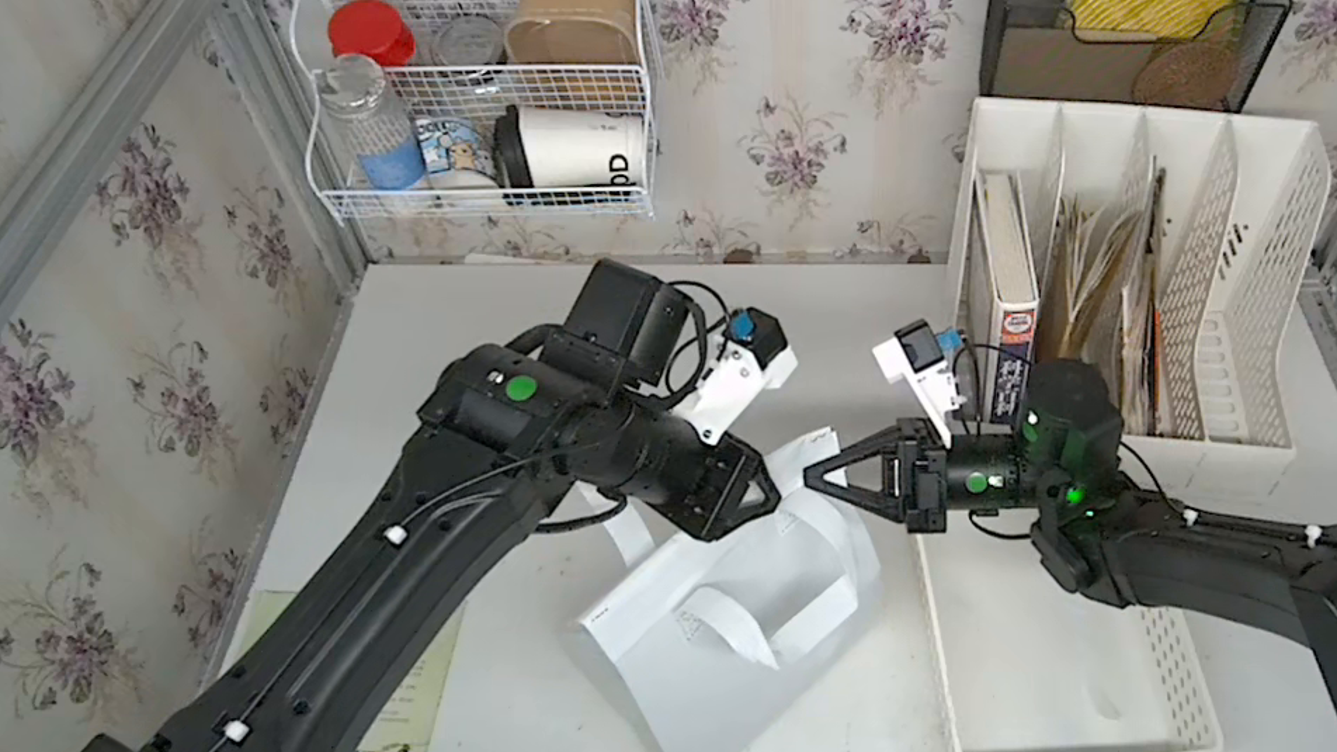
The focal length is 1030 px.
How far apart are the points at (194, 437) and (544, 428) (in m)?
0.641
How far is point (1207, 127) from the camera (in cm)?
98.6
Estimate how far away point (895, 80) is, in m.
1.102
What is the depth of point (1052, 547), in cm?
71.2
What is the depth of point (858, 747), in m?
0.869
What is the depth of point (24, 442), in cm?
75.7
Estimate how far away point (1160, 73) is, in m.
0.980
